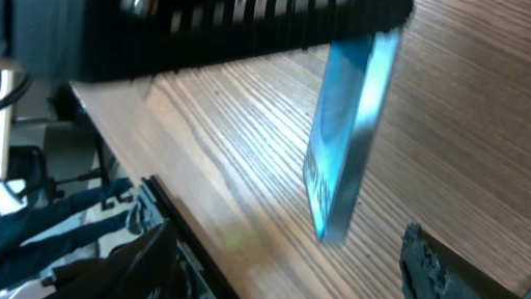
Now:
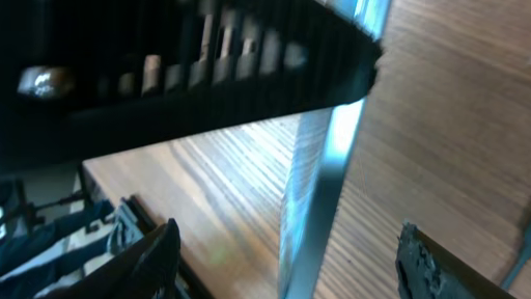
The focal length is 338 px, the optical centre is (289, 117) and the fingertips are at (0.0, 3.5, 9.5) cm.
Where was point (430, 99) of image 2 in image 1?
[465, 95]
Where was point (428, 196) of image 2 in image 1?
[456, 197]
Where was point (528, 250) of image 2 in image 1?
out of view
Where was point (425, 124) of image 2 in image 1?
[458, 122]
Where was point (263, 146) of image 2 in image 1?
[287, 135]
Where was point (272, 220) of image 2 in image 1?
[291, 209]
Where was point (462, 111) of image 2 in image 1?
[499, 112]
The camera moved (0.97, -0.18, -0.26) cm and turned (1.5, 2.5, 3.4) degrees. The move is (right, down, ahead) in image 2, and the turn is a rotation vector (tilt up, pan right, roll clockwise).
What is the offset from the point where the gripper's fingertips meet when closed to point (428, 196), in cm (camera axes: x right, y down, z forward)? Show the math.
Same point in image 1: (456, 197)
Lens distortion: small
Without the rotation = (456, 197) rotated by (-1.5, -2.5, -3.4) degrees = (444, 195)
Parallax in x = 444 − 428 = 16 px
Pixels from centre = 444 − 289 = 155 px
Depth = (focal length × move right − pixels from centre × move ahead) / parallax = (338 × 0.97 − 155 × (-0.26)) / 16 = (327.86 − (-40.3)) / 16 = 368.16 / 16 = 23.0 cm
Right of the camera = (x − centre x) × depth / focal length = (428 − 289) × 23.0 / 338 = 9.5 cm
Down from the camera = (y − centre y) × depth / focal length = (196 − 117) × 23.0 / 338 = 5.4 cm
From the fingertips = (right, down, depth) − fingertips = (9.5, 5.4, 23.0) − (0.0, 3.5, 9.5) = (9.5, 1.9, 13.5) cm
If I closed now, would that point be between the fingertips? no
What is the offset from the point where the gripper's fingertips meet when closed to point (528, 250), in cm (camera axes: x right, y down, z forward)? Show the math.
Same point in image 1: out of view, so can't triangulate
Estimated depth ≈ 19.7 cm
Right of the camera ≈ 14.1 cm
Down from the camera ≈ 7.9 cm
From the fingertips = (right, down, depth) − fingertips = (14.1, 7.9, 19.7) − (0.0, 3.5, 9.5) = (14.1, 4.4, 10.2) cm
If I closed now, would that point be between the fingertips? no
